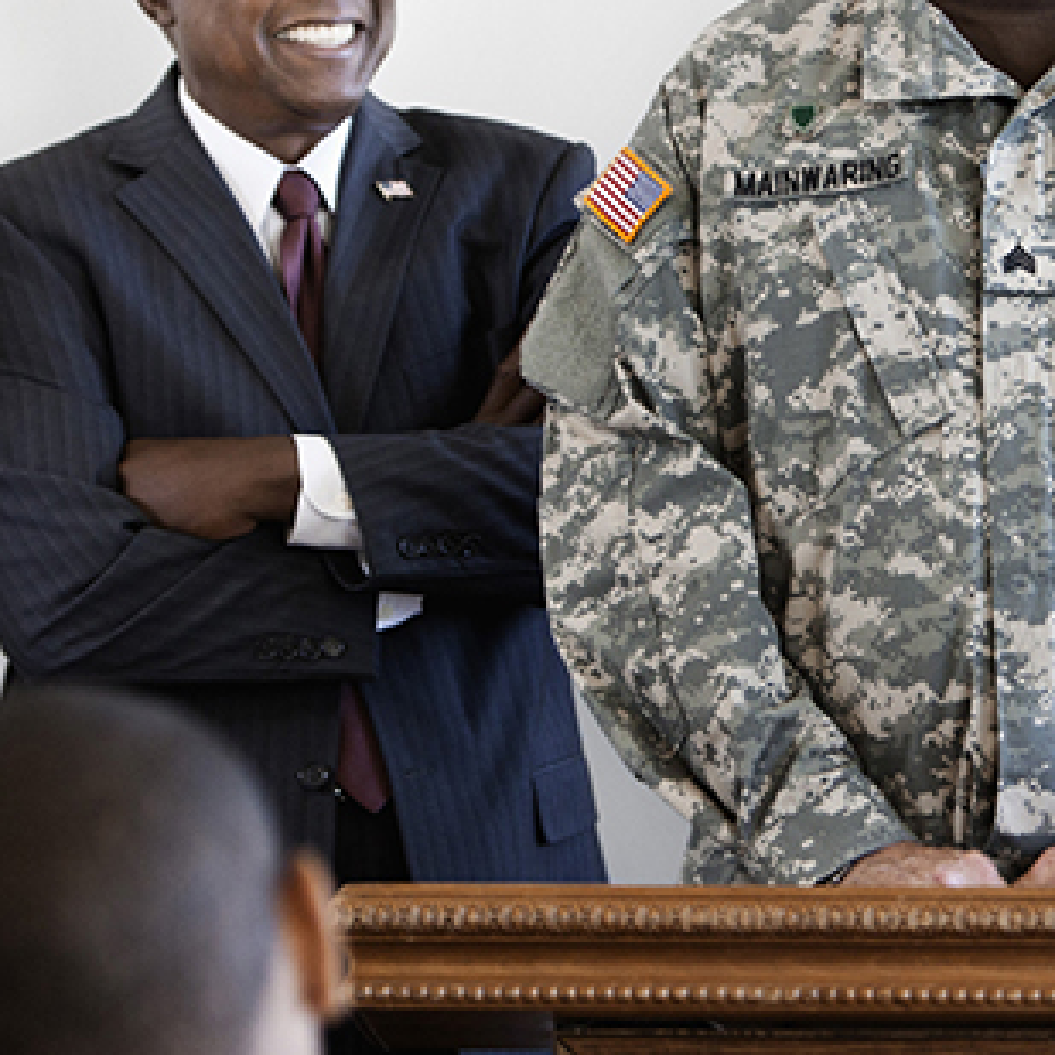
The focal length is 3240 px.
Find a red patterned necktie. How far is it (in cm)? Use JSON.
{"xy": [308, 322], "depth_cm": 243.3}
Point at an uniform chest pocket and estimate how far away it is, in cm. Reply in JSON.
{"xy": [834, 346], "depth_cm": 206.5}
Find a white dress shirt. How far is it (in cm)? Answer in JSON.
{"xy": [257, 209], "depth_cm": 244.1}
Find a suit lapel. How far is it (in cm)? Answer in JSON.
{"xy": [216, 250], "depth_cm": 239.8}
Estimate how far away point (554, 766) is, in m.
2.42
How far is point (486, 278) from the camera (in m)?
2.46
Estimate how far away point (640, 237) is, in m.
2.10
